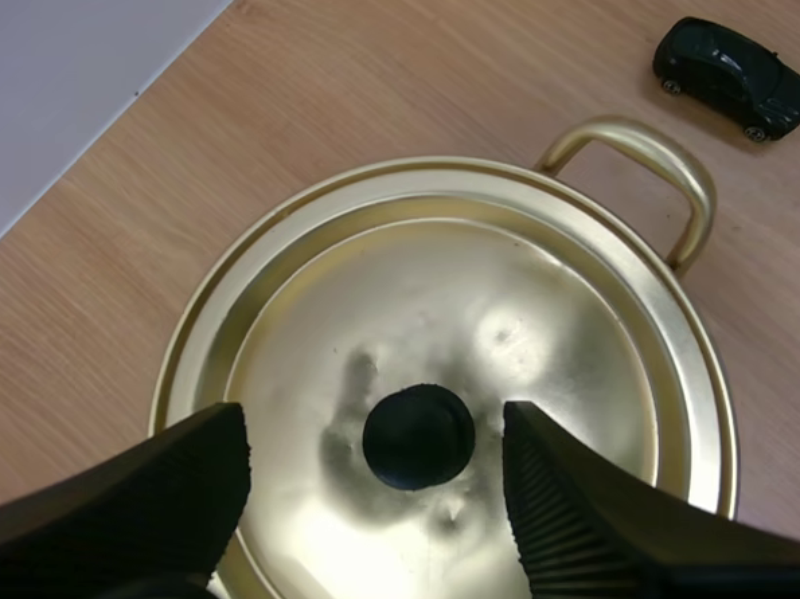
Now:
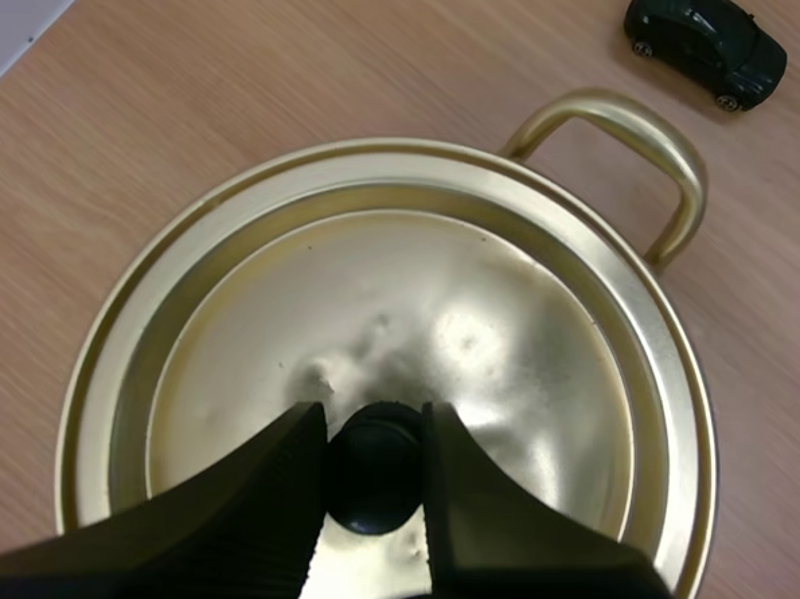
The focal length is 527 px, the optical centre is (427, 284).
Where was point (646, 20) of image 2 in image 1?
[673, 61]
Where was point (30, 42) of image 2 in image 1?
[136, 96]
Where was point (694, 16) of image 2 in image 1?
[721, 57]
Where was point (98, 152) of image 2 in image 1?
[185, 185]
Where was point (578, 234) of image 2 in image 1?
[604, 239]
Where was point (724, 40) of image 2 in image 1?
[748, 76]
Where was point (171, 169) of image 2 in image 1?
[245, 199]
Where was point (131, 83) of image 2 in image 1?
[215, 127]
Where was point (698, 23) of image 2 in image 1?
[725, 62]
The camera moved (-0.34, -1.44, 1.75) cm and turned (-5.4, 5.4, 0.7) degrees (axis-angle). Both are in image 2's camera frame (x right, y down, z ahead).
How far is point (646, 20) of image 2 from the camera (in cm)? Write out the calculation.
Same point in image 1: (673, 61)
Lens distortion: small
With the camera's turn undone = (673, 61) rotated by (5.4, -5.4, -0.7) degrees = (621, 7)
Parallax in x = 621 − 646 = -25 px
Pixels from centre = 621 − 427 = 194 px
Depth = (focal length × move right − pixels from centre × move ahead) / parallax = (527 × (-0.34) − 194 × 1.75) / (-25) = (-179.18 − 339.5) / (-25) = -518.68 / (-25) = 20.7 cm
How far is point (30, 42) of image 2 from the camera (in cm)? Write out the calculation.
Same point in image 1: (136, 96)
Lens distortion: small
With the camera's turn undone = (136, 96) rotated by (5.4, -5.4, -0.7) degrees = (51, 28)
Parallax in x = 51 − 30 = 21 px
Pixels from centre = 51 − 427 = -376 px
Depth = (focal length × move right − pixels from centre × move ahead) / parallax = (527 × (-0.34) − (-376) × 1.75) / 21 = (-179.18 − (-658)) / 21 = 478.82 / 21 = 22.8 cm
